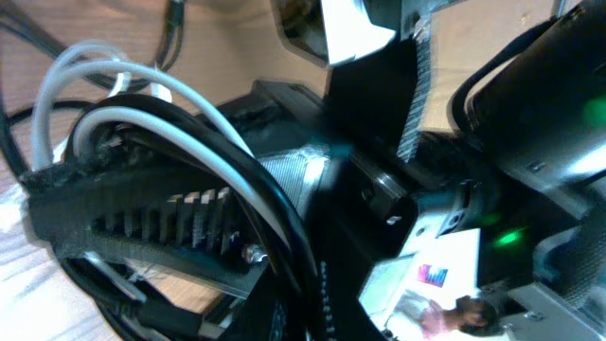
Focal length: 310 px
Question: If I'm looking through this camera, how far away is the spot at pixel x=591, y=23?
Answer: approx. 4.0 in

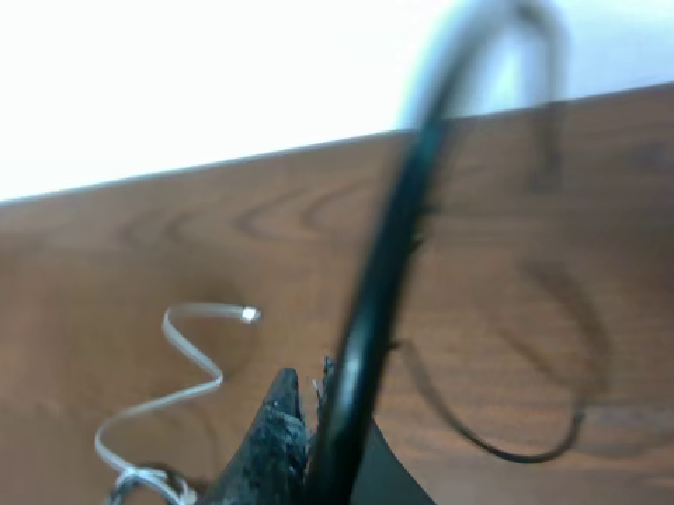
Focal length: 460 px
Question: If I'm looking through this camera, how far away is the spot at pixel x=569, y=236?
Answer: approx. 16.8 in

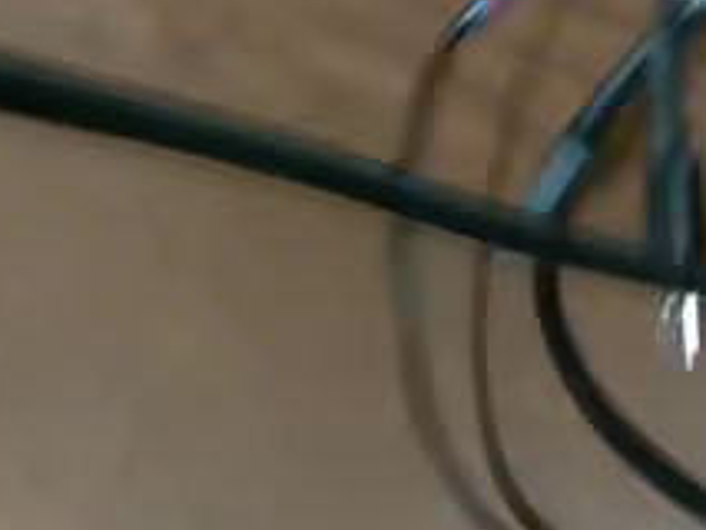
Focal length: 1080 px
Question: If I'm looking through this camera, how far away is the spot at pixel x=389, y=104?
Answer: approx. 11.7 in

